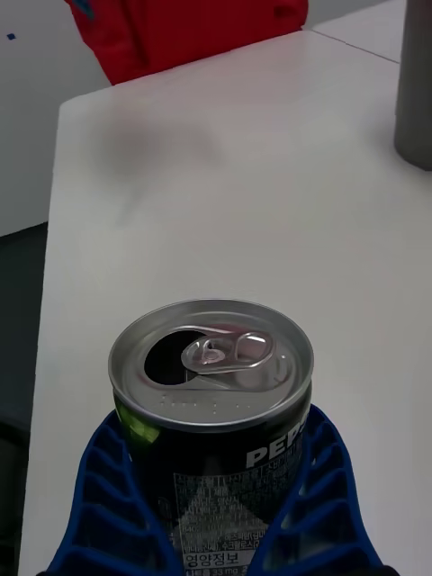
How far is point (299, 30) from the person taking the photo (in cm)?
78.7

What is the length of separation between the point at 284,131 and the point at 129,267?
307 mm

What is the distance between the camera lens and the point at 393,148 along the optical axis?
421 mm

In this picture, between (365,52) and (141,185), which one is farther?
(365,52)

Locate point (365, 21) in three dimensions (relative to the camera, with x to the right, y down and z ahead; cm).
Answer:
(31.9, -56.0, 72.6)

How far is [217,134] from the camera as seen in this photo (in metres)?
0.522

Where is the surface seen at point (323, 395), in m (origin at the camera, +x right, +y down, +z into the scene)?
(0.073, 0.069, 0.232)

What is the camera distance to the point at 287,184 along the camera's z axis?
15.93 inches

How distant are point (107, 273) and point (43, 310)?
0.228 ft

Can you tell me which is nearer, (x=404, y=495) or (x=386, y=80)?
(x=404, y=495)

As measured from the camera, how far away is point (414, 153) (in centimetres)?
38.0

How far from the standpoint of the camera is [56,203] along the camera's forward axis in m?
0.470

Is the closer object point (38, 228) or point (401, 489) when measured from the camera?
point (401, 489)

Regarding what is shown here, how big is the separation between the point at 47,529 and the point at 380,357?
23.9 cm

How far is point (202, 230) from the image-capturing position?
37.2 cm

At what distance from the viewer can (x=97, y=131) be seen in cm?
60.7

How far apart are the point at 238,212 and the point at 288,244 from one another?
7.5 centimetres
